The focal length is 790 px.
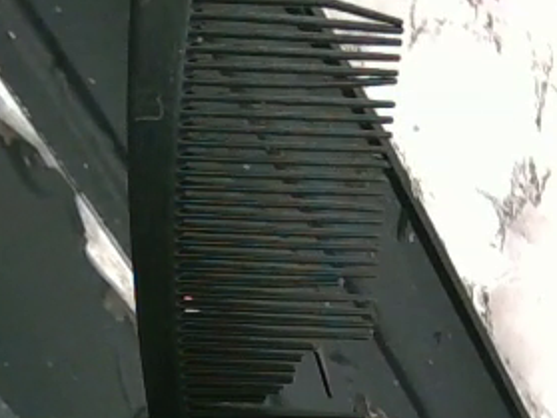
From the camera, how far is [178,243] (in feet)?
0.374

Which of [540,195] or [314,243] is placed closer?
[314,243]

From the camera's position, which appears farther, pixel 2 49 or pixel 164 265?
pixel 2 49

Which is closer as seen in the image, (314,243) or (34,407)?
(314,243)

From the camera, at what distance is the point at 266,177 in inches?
4.52

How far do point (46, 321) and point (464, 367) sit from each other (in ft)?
0.497

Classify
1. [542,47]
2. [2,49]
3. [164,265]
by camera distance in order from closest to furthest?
[164,265] < [2,49] < [542,47]

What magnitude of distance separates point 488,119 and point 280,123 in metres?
0.174

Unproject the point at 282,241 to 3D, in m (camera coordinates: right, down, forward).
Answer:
(0.001, 0.005, 0.117)

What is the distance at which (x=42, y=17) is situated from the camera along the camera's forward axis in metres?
0.248

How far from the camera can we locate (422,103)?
0.879ft

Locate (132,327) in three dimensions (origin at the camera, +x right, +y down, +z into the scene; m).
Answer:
(-0.050, 0.040, 0.266)

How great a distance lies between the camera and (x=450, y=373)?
11.35 inches

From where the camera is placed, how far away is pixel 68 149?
25.4 cm

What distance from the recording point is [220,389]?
120 millimetres

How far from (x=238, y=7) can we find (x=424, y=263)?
0.186 m

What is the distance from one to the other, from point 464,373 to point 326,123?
0.200 metres

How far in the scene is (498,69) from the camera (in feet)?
0.883

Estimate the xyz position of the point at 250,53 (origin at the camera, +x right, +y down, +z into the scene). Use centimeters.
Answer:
(-0.4, -2.1, 11.0)

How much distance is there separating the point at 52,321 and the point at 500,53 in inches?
6.85

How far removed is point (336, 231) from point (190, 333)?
27 mm

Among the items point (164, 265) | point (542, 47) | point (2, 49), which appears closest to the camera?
point (164, 265)

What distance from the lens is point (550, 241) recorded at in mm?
283
